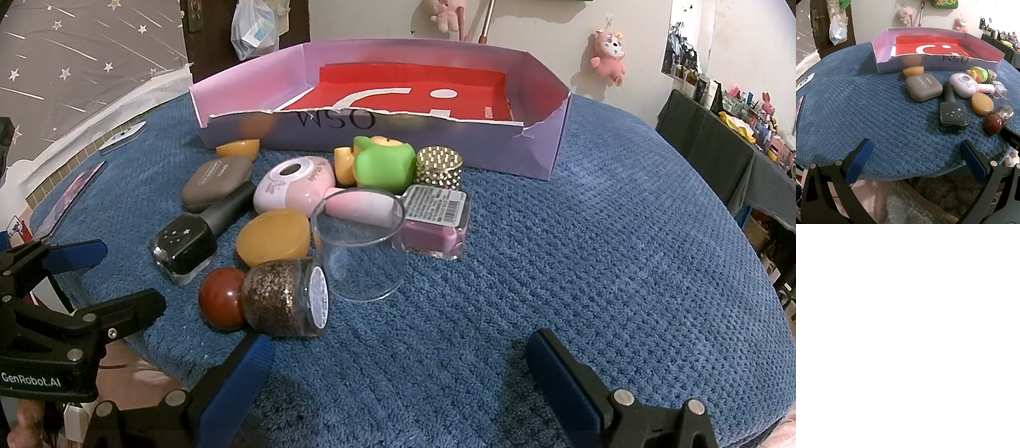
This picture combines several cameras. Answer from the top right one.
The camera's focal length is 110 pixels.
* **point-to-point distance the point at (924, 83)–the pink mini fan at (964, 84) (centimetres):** 6
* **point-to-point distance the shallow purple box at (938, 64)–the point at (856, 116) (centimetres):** 17
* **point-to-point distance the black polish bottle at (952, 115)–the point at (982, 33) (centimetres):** 178
